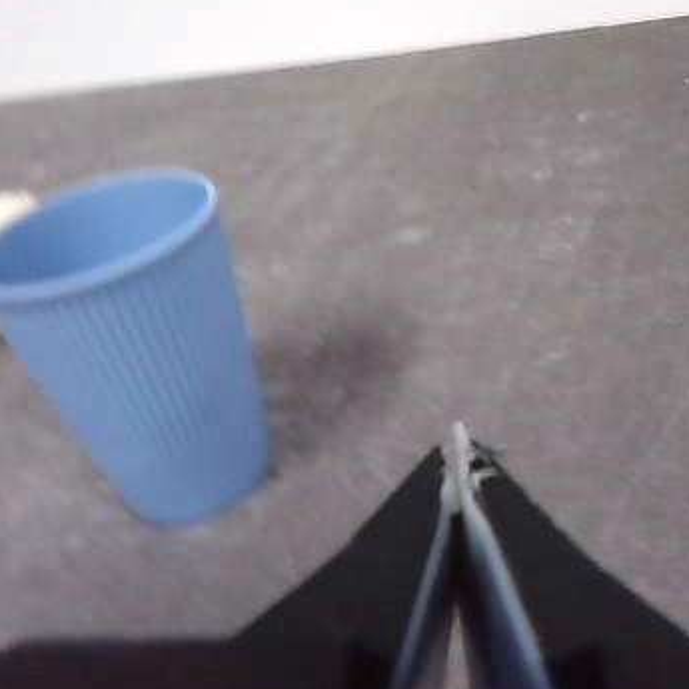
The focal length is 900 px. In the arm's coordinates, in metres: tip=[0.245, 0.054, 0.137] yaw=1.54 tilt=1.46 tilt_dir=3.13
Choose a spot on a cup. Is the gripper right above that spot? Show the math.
Cup: pixel (108, 288)
Going straight down, the gripper lands: below the picture
Error right in the picture ~ -0.108 m
Error up in the picture ~ 0.131 m
Picture right, in the arm's axes = (cos(yaw), sin(yaw)) = (cos(1.54), sin(1.54)) = (0.031, 1.000)
Picture up, in the arm's axes = (-sin(yaw), cos(yaw)) = (-1.000, 0.031)
Move = error right * picture right + error up * picture up = -0.108 * (0.031, 1.000) + 0.131 * (-1.000, 0.031) = (-0.134, -0.104) m
New position = tip + move = (0.245, 0.054) + (-0.134, -0.104) = (0.111, -0.050) m
Length of the move = sqrt((-0.134)**2 + (-0.104)**2) = 0.170 m
Lined up (within 0.02 m)? 0.170 >= 0.02, so no
